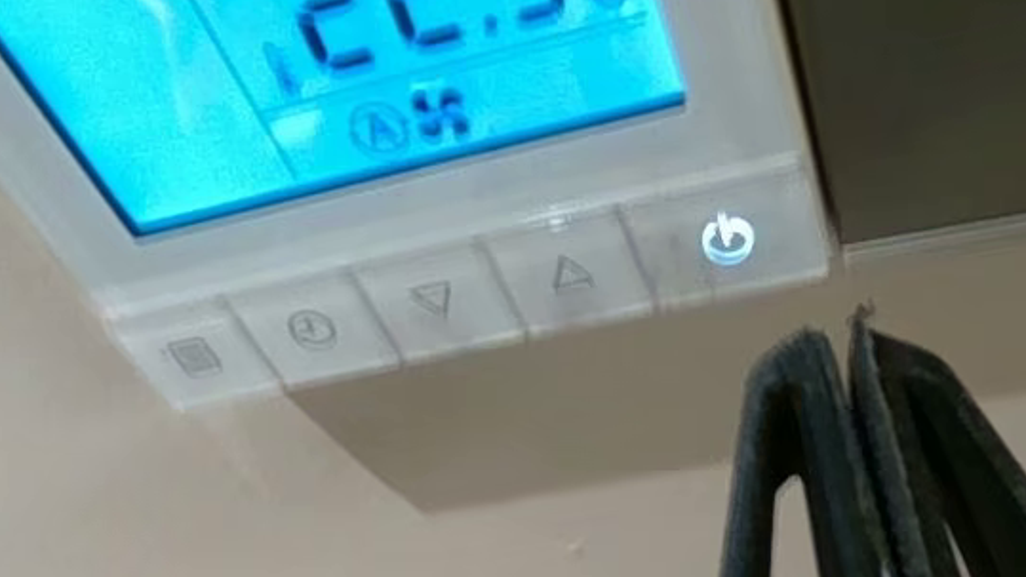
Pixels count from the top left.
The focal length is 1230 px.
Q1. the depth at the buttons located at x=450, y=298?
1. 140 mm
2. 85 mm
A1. 1

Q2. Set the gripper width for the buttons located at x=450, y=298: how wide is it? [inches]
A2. 0.6 in.

